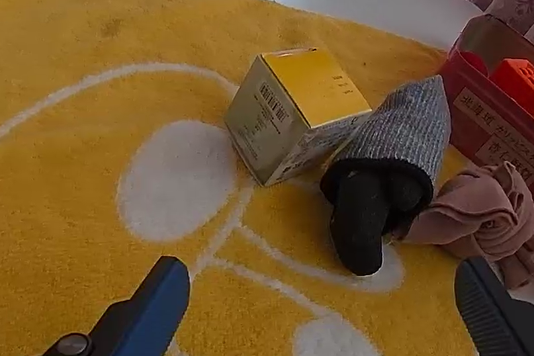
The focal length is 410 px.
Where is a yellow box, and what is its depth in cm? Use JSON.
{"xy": [295, 110], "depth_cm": 17.3}
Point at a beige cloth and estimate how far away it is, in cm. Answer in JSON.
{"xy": [480, 216], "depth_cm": 18.5}
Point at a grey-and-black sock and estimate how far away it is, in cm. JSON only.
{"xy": [388, 163], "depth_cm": 18.2}
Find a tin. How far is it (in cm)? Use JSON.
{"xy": [507, 136], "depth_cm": 27.3}
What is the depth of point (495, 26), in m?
0.396
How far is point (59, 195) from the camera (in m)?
0.154
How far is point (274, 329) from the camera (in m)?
0.159
